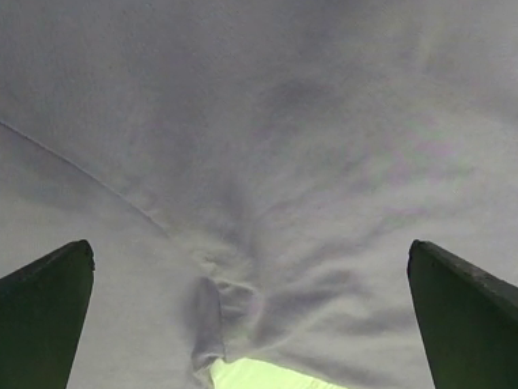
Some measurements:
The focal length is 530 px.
Within the frame, could more equal-width items be lined up side by side to the right of the sleeve at (x=143, y=367) than to its left? Yes
Suppose you stand behind the camera facing the same way. Which shoulder, left or right, is the sleeve at (x=143, y=367) farther from? Right
